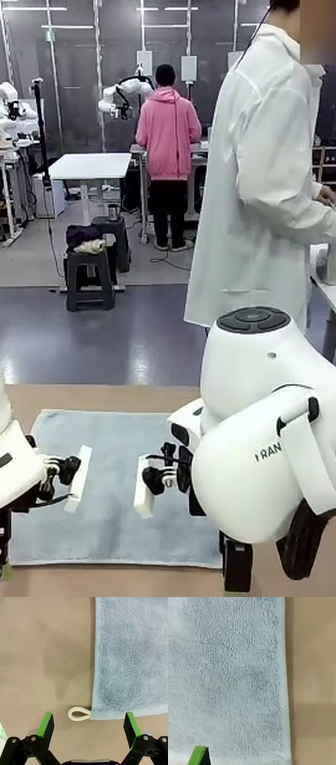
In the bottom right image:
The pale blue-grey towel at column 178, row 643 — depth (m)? ~0.172 metres.
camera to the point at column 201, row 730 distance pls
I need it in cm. ~19.3 centimetres.
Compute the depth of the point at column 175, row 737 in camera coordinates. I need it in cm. ~20.3 centimetres.
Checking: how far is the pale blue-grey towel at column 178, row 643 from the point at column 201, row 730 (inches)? ~3.0 inches.
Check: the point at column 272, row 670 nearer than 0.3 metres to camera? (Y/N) Y.
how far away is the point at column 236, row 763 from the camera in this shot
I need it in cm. ~19.7 centimetres.
